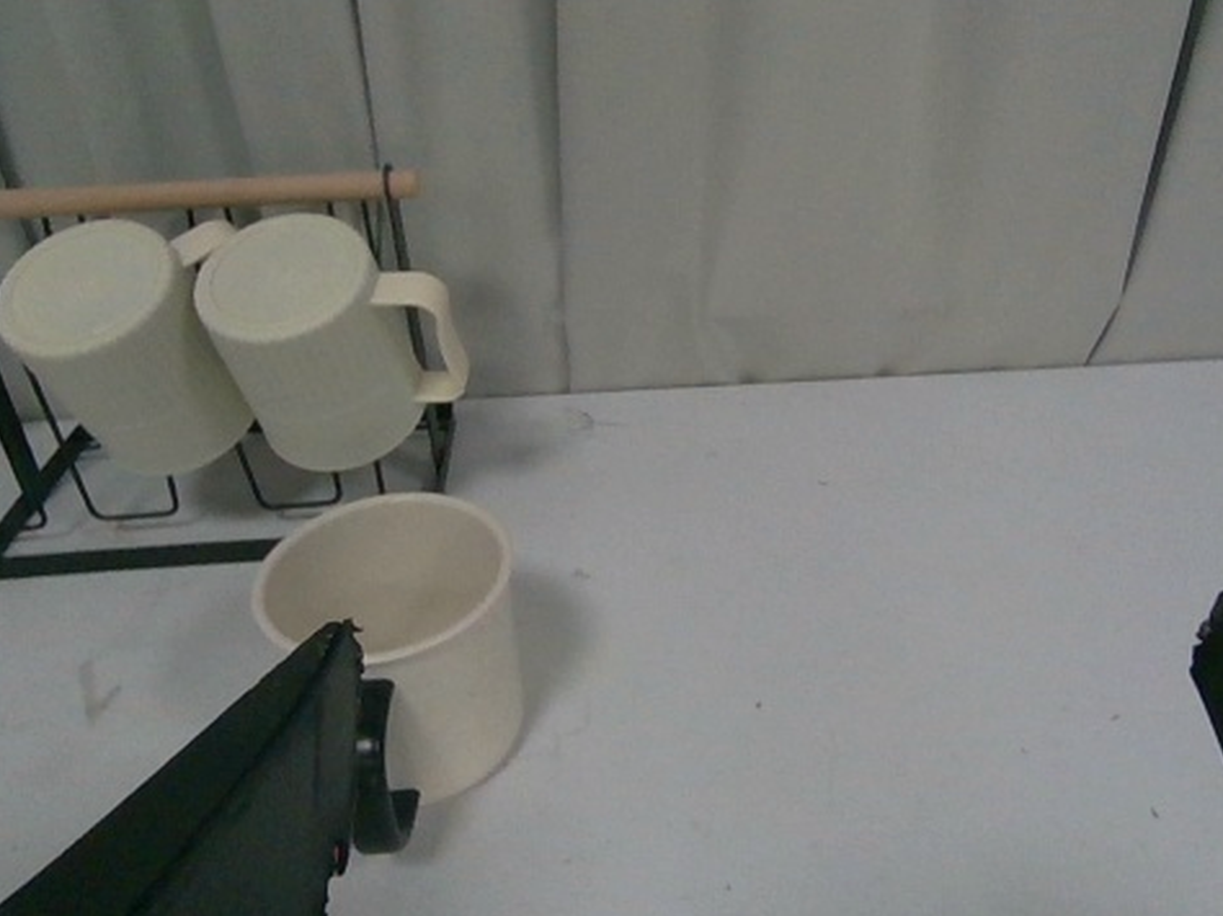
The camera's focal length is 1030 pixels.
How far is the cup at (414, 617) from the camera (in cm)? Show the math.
Real size ≈ 11.4 cm
Opposite edges: (328, 513), (514, 737)
Size in the image = √((514 - 328)² + (737 - 513)²) = 291 px
Depth = focal length · real size / size in the image = 1030 · 11.4 / 291 = 40.4 cm
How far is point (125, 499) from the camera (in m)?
0.555
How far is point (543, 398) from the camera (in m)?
0.648
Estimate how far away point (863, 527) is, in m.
0.530
